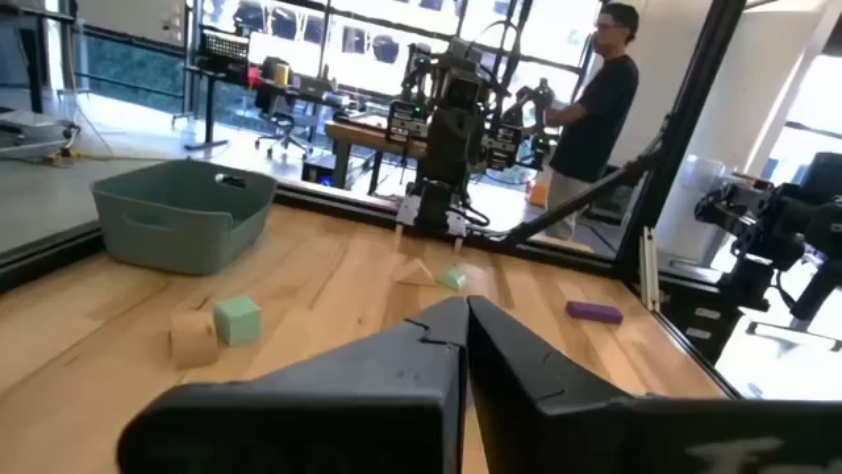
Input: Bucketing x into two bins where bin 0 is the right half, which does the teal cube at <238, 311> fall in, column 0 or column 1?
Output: Column 1
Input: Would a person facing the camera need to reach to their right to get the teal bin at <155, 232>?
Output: Yes
